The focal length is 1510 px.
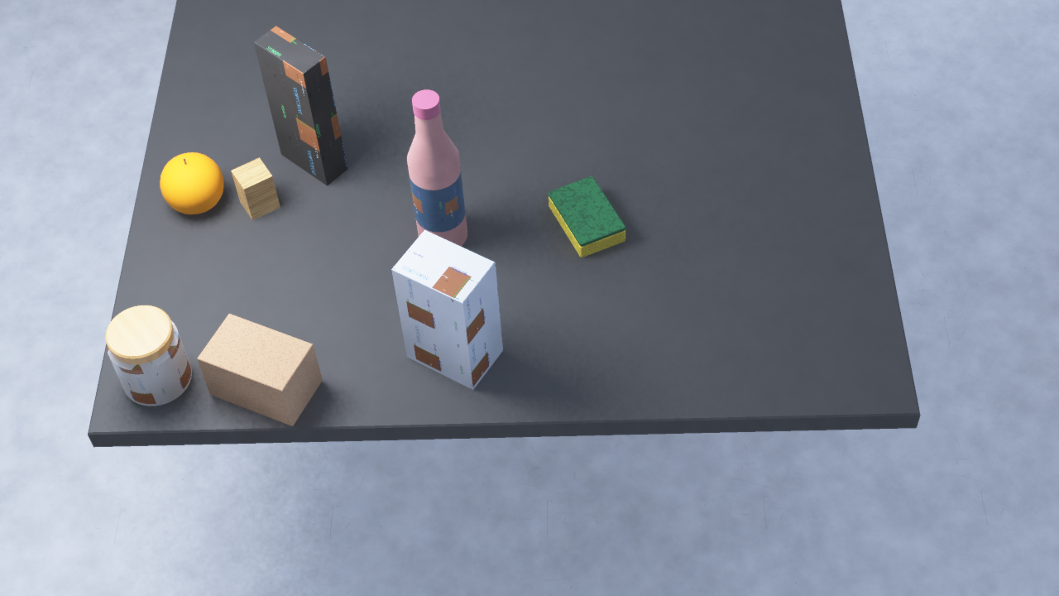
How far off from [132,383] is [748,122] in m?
0.83

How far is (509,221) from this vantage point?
1.85 metres

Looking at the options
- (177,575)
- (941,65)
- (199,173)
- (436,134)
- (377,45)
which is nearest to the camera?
(436,134)

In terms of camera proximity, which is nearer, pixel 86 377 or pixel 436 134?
pixel 436 134

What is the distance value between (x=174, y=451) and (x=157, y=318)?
0.84 m

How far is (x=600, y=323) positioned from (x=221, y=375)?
434mm

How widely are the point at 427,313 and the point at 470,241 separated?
224mm

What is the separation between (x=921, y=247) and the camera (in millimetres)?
2644

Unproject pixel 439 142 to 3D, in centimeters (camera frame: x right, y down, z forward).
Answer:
(-10.1, -17.4, 169.4)

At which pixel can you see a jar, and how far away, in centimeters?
[148, 355], 163.0 centimeters

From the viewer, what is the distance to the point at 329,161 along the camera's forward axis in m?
1.87

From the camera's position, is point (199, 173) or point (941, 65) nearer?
point (199, 173)

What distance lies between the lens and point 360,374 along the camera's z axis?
1719 mm

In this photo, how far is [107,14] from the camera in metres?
3.09

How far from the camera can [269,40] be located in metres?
1.78

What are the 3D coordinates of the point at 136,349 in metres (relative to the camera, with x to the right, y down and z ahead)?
(-0.424, 0.056, 1.633)

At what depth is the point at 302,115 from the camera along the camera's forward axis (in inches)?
71.41

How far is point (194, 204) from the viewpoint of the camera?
1833 millimetres
